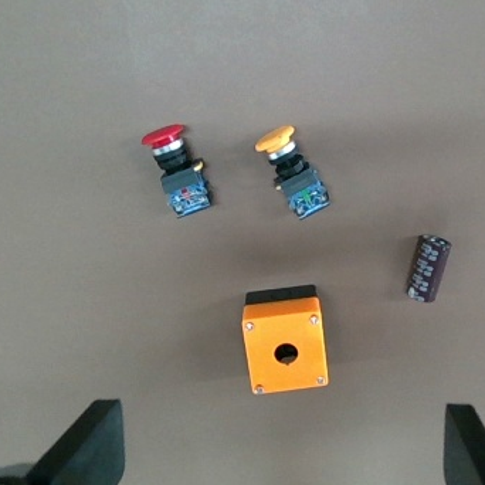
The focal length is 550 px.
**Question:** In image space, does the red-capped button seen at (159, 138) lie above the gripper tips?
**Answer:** Yes.

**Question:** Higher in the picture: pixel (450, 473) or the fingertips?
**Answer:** The fingertips are higher in the picture.

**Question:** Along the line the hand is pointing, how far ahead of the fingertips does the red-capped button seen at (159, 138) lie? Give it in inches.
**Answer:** I'd say 12.7 inches.

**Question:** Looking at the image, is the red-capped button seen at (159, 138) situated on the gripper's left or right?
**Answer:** Left, that's it.

